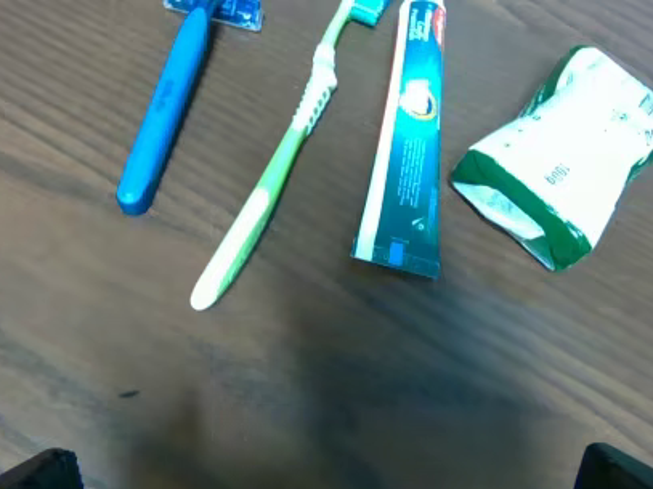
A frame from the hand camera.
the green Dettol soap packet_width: 5 cm.
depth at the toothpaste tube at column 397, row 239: 19 cm.
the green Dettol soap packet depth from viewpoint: 18 cm.
